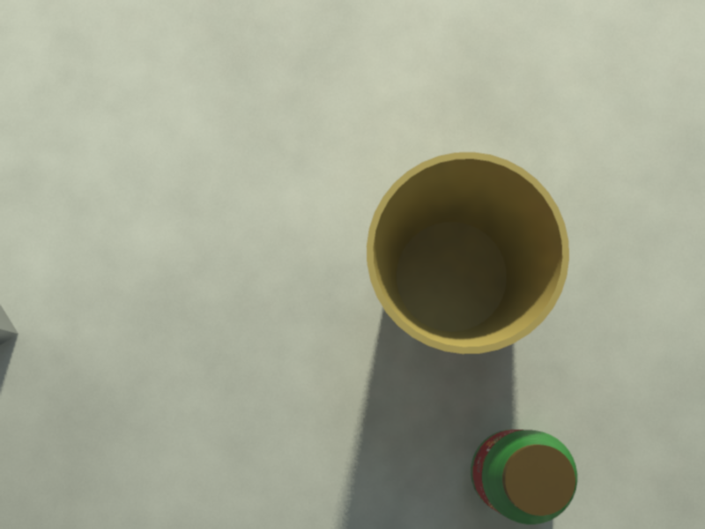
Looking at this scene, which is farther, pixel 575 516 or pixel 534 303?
pixel 575 516

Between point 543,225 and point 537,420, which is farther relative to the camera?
point 537,420

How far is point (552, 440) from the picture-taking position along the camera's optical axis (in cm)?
68.1

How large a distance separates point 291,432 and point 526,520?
14.3cm

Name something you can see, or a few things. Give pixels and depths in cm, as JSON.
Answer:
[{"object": "bottle", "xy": [524, 475], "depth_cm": 65.1}]

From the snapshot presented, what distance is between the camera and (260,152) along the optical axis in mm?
782

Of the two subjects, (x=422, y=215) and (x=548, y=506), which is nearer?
(x=548, y=506)

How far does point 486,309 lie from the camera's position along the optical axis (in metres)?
0.77

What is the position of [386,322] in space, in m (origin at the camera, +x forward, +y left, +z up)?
(0.773, -0.017, -0.029)

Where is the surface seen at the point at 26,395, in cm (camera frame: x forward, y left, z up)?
(76.9, 16.4, -6.6)

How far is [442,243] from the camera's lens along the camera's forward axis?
2.535 feet

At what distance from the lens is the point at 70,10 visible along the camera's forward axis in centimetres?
78.9

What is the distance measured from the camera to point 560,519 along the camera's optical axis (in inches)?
30.02

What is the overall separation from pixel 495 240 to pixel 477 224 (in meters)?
0.01

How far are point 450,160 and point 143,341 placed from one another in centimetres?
20.1

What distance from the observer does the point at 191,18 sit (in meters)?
0.79

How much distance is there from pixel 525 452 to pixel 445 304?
0.441 ft

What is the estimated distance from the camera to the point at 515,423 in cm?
76.7
